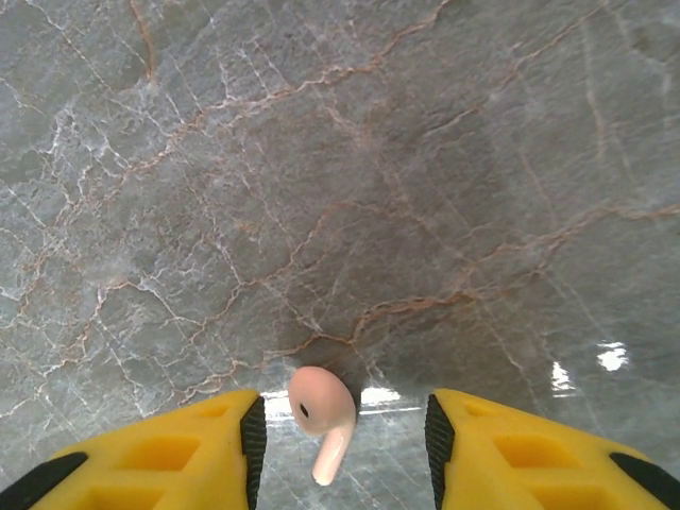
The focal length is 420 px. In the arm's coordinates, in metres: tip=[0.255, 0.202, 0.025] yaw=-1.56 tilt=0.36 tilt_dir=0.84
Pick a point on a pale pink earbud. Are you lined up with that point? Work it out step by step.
Pale pink earbud: pixel (322, 403)
Going straight down, the gripper lands at: (350, 397)
Gap right in the picture: about -0.006 m
Gap up in the picture: about 0.000 m
Picture right, in the arm's axes = (cos(yaw), sin(yaw)) = (cos(-1.56), sin(-1.56)) = (0.011, -1.000)
Picture up, in the arm's axes = (-sin(yaw), cos(yaw)) = (1.000, 0.011)
Move = gap right * picture right + gap up * picture up = -0.006 * (0.011, -1.000) + 0.000 * (1.000, 0.011) = (0.000, 0.006) m
Goal = tip + move = (0.255, 0.202) + (0.000, 0.006) = (0.255, 0.208) m
Length of the move = sqrt(0.000^2 + 0.006^2) = 0.006 m
Lined up (within 0.02 m)? 0.006 < 0.02, so yes
